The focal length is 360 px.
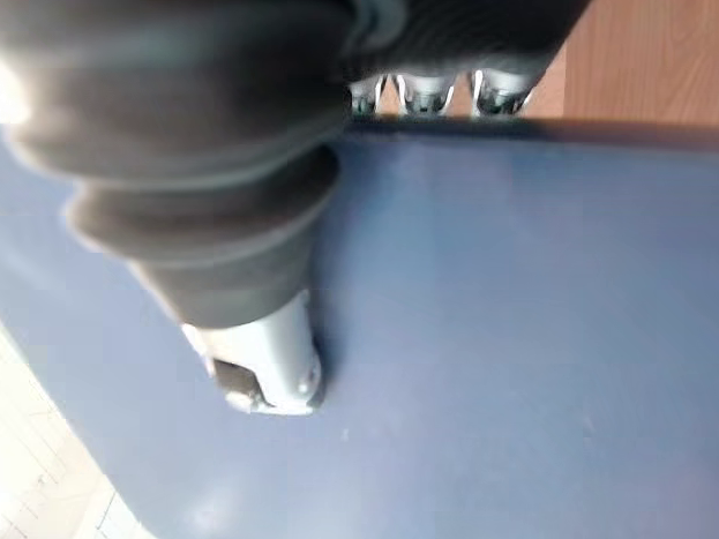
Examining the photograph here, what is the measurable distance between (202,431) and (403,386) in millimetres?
95

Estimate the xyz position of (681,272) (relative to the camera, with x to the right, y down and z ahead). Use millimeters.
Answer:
(65, 1, 76)

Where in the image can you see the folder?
(511,342)

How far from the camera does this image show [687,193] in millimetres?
69

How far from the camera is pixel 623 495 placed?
0.121 m

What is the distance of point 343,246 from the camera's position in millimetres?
91

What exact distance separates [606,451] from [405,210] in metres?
0.090

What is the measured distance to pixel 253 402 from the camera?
0.326 feet

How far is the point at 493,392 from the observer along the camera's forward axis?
10.2 cm

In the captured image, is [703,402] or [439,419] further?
[439,419]

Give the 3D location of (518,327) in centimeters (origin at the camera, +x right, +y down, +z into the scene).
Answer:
(3.9, 1.4, 9.0)

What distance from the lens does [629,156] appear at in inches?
2.76

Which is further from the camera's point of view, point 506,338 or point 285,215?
point 506,338

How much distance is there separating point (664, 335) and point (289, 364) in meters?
0.087

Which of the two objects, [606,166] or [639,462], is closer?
[606,166]

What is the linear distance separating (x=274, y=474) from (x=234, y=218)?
0.486 ft

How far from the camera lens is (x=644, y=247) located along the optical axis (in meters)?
0.075

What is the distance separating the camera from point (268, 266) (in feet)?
0.230
